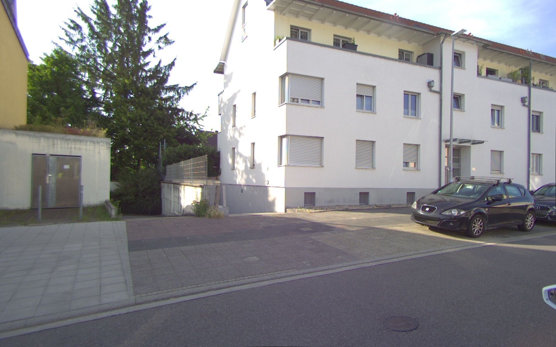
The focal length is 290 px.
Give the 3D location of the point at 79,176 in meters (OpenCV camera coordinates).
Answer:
(-8.05, 0.02, 11.45)

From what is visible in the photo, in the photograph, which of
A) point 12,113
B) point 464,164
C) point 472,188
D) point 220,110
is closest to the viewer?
point 472,188

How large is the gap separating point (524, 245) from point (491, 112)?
15075 mm

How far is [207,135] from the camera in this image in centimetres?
3604

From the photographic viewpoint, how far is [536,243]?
6.70 meters

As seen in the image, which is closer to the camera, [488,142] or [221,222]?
[221,222]

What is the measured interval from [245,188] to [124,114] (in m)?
12.7

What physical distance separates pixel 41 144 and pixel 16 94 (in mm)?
5330

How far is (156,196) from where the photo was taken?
21.5 m

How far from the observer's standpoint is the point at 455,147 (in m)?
18.0

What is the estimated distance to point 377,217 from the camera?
9630 mm

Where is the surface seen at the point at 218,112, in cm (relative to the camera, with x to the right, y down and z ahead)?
(-472, -464, 2188)

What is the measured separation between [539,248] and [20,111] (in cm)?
2104

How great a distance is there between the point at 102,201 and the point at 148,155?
44.2 feet

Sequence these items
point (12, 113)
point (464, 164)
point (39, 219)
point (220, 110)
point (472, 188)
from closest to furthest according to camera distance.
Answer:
point (39, 219)
point (472, 188)
point (12, 113)
point (464, 164)
point (220, 110)

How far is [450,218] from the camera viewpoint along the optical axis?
24.6ft

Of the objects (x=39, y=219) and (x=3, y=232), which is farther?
(x=39, y=219)

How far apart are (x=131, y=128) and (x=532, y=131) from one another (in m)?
28.9

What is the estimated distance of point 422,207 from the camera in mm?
8023

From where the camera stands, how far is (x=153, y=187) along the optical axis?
21.9 metres

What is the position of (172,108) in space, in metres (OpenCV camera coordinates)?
(-10.48, -6.30, 27.79)

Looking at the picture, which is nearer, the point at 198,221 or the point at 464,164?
the point at 198,221

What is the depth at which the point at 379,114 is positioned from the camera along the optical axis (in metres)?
14.8
